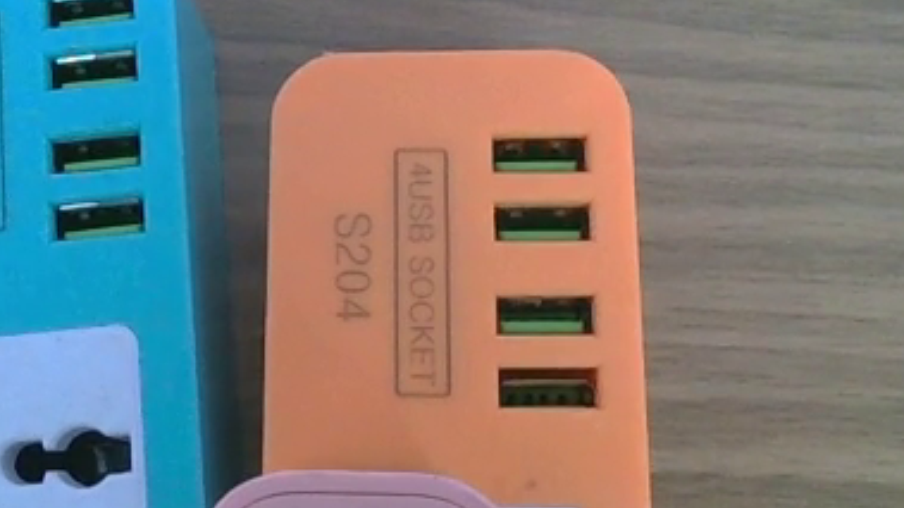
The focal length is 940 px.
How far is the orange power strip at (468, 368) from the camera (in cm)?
12.0
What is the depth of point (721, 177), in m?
0.154
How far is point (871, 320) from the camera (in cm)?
14.9
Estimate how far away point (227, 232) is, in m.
0.156
